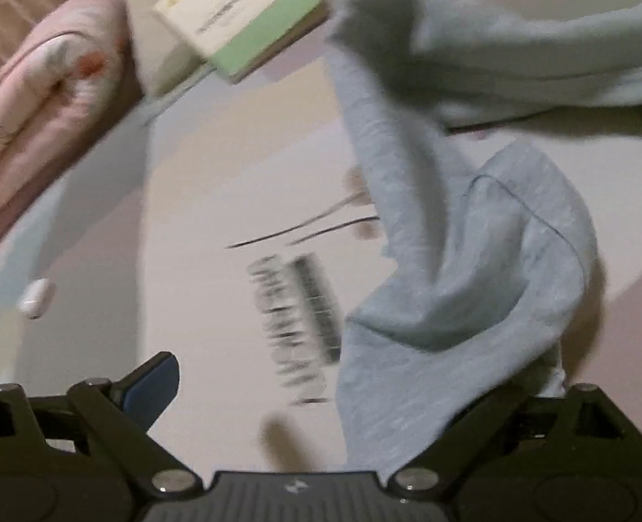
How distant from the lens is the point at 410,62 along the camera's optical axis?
19.9 cm

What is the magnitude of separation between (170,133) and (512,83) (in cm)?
42.0

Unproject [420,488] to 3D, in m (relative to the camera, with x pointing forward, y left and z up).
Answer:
(0.057, -0.016, -0.036)

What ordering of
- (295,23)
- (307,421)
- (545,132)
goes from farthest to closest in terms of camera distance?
1. (295,23)
2. (545,132)
3. (307,421)

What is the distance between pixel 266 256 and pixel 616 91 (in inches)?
8.86

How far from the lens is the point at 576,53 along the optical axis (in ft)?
0.49

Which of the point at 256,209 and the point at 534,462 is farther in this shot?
the point at 256,209

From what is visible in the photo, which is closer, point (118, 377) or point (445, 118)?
point (445, 118)

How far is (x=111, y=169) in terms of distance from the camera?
53.0cm

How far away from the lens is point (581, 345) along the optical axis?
0.14 meters

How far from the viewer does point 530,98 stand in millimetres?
192

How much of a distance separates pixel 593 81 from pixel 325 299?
0.18 metres

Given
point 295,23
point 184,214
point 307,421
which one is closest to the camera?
point 307,421

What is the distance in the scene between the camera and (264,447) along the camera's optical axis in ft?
0.59

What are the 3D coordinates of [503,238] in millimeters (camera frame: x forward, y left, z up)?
(122, -58, 7)

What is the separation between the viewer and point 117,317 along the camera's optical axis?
30.2cm

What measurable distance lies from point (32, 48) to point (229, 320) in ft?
2.33

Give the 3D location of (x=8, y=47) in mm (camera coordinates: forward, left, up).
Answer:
(1545, 1688, 1178)

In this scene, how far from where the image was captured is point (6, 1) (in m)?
1.37

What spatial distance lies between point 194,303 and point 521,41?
0.25 meters

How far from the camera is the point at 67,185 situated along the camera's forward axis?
63.6 centimetres

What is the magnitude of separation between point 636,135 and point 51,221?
2.400ft

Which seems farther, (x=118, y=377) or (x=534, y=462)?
(x=118, y=377)
